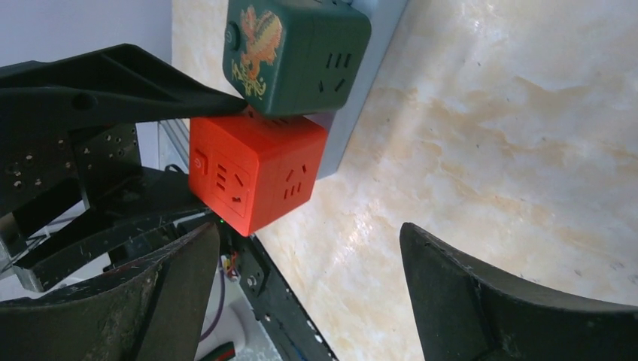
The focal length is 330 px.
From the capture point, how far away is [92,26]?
0.459 metres

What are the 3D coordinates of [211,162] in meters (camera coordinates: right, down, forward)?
(-0.062, -0.012, 0.188)

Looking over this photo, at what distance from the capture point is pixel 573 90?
5.27 inches

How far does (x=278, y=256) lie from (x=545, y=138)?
29.9cm

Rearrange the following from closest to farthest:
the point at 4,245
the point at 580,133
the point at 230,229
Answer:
the point at 580,133 → the point at 4,245 → the point at 230,229

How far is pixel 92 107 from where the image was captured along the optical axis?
148mm

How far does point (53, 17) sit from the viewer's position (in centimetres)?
42.8

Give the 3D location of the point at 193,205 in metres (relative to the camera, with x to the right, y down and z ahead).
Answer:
(-0.081, 0.015, 0.210)

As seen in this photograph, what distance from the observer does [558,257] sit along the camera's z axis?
0.503 feet

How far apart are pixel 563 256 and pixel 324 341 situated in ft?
0.862

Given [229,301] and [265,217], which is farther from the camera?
[229,301]

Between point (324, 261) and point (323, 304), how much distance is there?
5.4 centimetres

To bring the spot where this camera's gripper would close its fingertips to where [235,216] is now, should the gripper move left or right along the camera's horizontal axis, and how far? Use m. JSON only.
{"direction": "left", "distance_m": 0.046}

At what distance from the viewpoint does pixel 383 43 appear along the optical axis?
0.192 meters

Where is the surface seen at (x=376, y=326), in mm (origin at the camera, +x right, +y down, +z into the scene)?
(48, 121, 273)

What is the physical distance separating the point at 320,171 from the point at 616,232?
17.2 cm

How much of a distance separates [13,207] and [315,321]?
0.281 m

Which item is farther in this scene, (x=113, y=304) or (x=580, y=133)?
(x=580, y=133)

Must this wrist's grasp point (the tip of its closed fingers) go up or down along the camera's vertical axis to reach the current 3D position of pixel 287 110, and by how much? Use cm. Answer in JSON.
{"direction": "up", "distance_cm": 5.8}

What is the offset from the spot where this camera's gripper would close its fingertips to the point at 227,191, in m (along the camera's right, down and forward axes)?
(-0.049, -0.015, 0.039)

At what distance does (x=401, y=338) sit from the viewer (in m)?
0.253

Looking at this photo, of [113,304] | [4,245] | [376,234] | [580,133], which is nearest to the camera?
[113,304]

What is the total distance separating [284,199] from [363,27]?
0.106 meters

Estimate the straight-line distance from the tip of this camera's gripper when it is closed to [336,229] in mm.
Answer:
137

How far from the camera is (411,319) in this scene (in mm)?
239

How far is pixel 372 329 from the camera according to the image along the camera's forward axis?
0.911ft

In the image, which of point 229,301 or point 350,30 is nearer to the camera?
point 350,30
